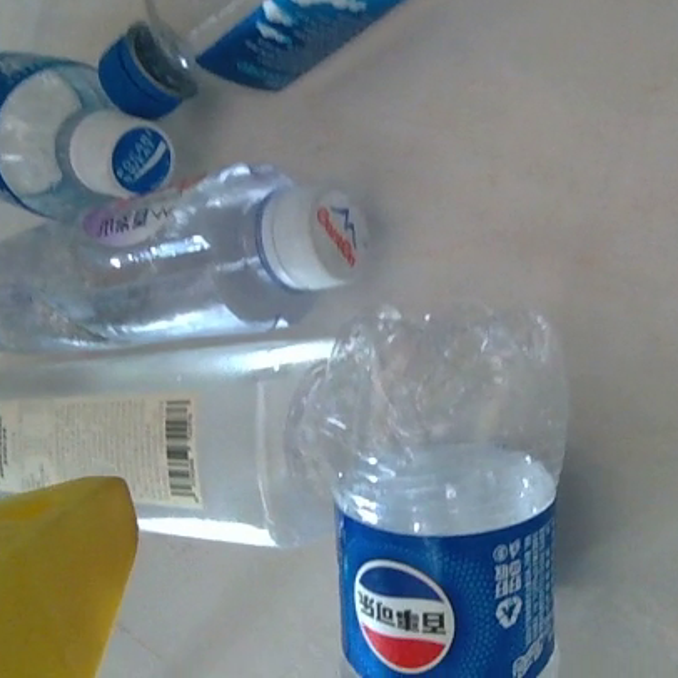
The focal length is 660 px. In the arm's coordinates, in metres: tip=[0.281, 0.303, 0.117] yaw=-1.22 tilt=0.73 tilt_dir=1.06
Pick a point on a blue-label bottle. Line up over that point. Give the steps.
Blue-label bottle: at (448, 586)
Spot straight below the gripper: (616, 419)
Gap right in the picture ≈ -0.023 m
Gap up in the picture ≈ -0.031 m
Picture right, in the arm's axes = (cos(yaw), sin(yaw)) = (cos(-1.22), sin(-1.22)) = (0.344, -0.939)
Picture up, in the arm's axes = (-sin(yaw), cos(yaw)) = (0.939, 0.344)
Move = gap right · picture right + gap up · picture up = -0.023 · (0.344, -0.939) + (-0.031) · (0.939, 0.344) = (-0.037, 0.011) m
Target = tip + move = (0.281, 0.303) + (-0.037, 0.011) = (0.244, 0.314) m
Length of the move = √((-0.037)² + 0.011²) = 0.039 m
Already lined up (within 0.02 m)? 0.039 ≥ 0.02, so no
